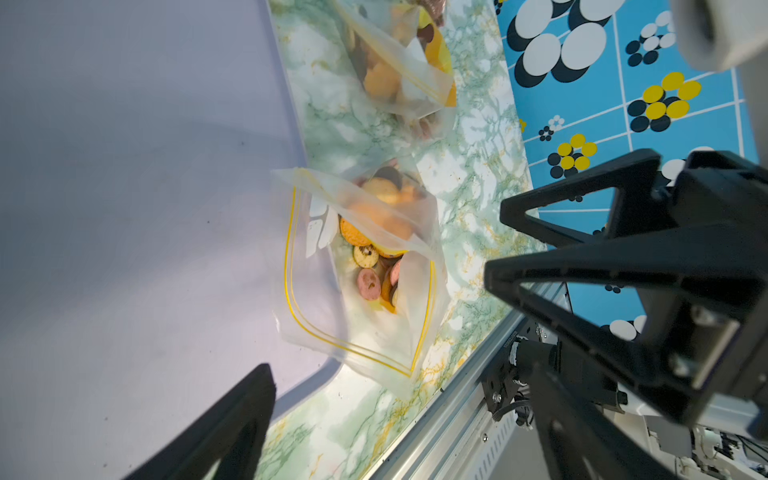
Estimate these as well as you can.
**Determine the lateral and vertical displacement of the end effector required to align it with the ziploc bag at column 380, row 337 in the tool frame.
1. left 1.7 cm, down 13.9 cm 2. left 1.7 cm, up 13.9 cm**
1

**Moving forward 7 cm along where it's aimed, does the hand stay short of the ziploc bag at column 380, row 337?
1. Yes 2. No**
1

